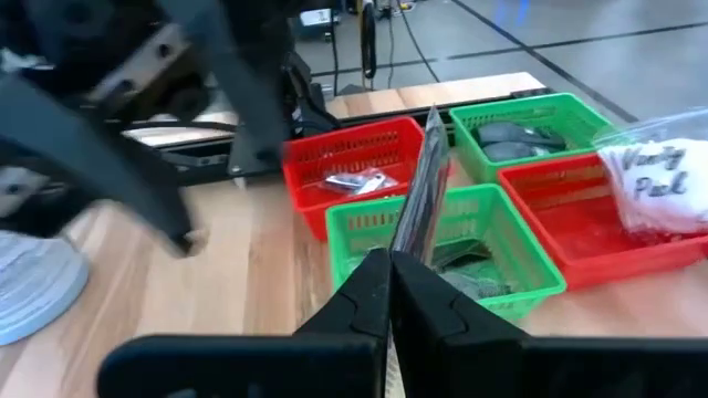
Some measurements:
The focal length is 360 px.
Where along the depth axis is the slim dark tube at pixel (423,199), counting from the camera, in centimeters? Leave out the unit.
13.7
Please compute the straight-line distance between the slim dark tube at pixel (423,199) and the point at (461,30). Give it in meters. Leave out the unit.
3.707
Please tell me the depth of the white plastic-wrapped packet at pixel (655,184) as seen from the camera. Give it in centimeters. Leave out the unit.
28.9
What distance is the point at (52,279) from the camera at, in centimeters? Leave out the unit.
29.8
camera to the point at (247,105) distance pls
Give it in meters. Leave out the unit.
0.113
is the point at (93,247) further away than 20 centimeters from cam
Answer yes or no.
Yes
